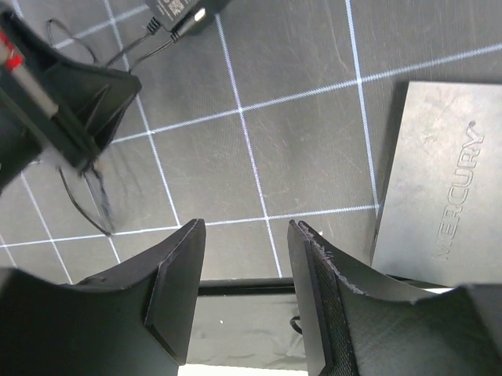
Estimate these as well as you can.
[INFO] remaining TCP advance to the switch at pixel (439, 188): 6 centimetres
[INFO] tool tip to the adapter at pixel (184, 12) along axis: 17 centimetres
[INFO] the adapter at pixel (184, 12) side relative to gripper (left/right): left
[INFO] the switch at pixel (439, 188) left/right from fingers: 14 centimetres to the right
